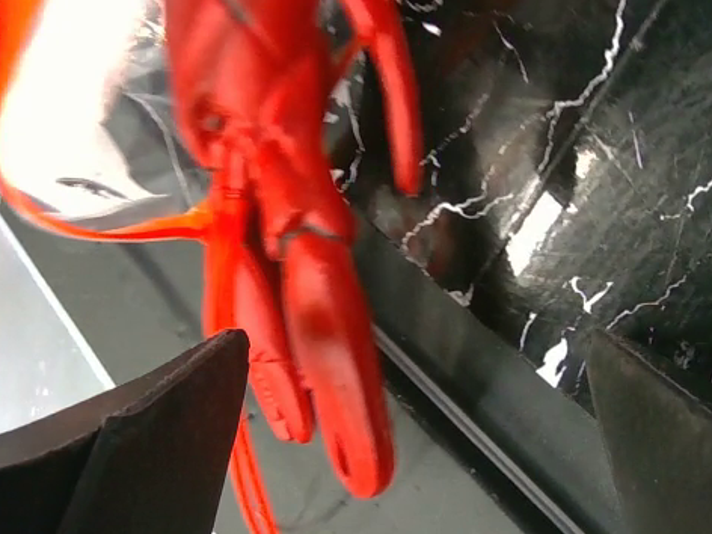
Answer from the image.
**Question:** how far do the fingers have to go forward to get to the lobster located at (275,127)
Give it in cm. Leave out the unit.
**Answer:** 4.0

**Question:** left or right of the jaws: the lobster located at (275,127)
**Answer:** left

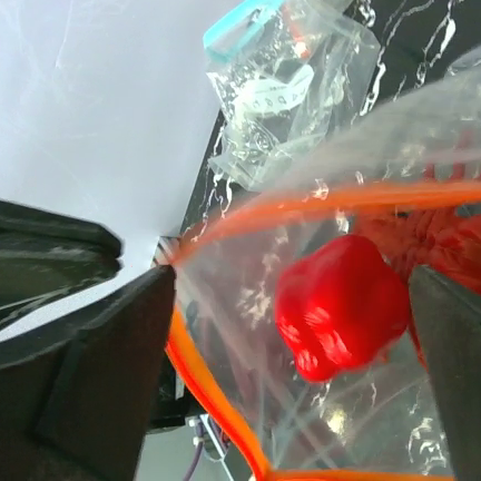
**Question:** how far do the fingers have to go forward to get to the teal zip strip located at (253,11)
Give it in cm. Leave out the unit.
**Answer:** 35.6

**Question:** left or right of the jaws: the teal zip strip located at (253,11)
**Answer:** left

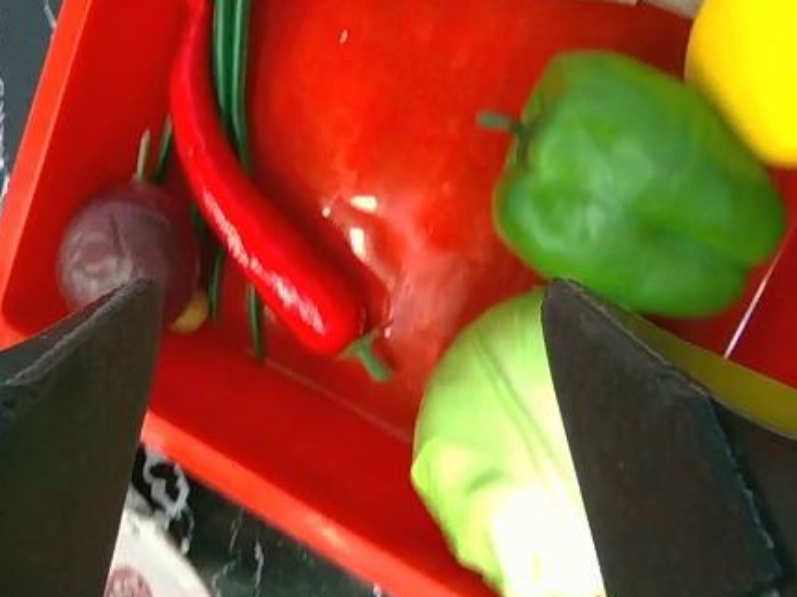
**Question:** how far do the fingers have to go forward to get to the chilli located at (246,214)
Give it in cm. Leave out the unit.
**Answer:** 10.3

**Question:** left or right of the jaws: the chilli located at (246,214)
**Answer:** left

